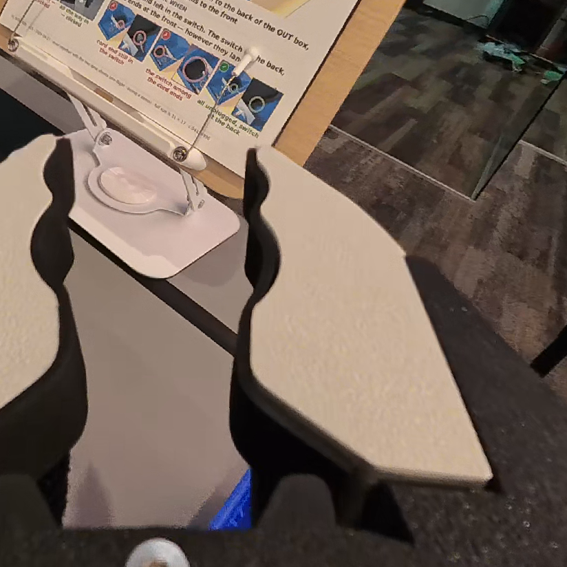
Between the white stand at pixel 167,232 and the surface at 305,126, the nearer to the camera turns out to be the surface at 305,126.
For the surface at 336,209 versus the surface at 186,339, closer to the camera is the surface at 336,209.
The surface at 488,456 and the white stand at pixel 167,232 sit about 0.50 m from each other.
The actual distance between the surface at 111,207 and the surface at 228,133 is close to 0.19 m.
